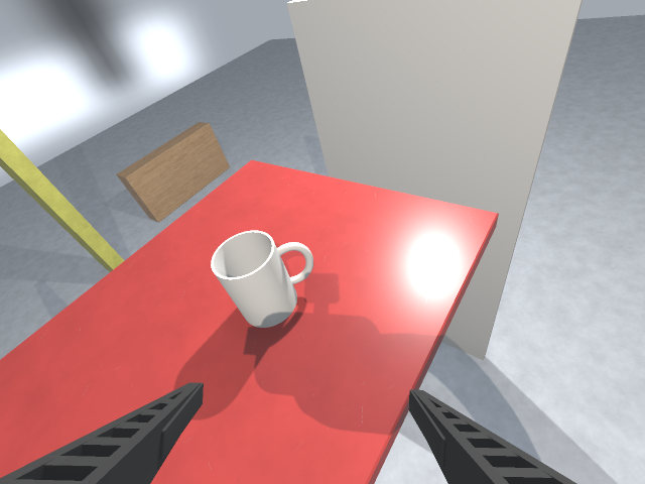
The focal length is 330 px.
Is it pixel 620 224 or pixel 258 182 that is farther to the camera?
pixel 620 224

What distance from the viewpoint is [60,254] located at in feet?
7.616

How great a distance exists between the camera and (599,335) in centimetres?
118.8

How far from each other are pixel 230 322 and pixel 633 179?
7.054ft

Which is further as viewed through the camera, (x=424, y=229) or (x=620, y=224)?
(x=620, y=224)

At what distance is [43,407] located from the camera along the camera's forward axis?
15.78 inches

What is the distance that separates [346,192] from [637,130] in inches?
92.00

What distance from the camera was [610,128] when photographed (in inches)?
78.96

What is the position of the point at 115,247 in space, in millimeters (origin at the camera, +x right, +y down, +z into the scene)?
(-1409, 38, 2239)

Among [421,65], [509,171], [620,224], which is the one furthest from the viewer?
[620,224]

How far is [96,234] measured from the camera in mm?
1696

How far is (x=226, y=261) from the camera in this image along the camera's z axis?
0.403 m

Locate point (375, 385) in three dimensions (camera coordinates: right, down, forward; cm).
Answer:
(5.4, 14.7, 33.6)

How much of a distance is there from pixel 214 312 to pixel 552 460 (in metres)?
1.123

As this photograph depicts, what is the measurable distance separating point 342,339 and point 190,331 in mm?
204

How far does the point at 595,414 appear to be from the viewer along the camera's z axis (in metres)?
1.027

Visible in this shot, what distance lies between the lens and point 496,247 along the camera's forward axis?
0.829 meters
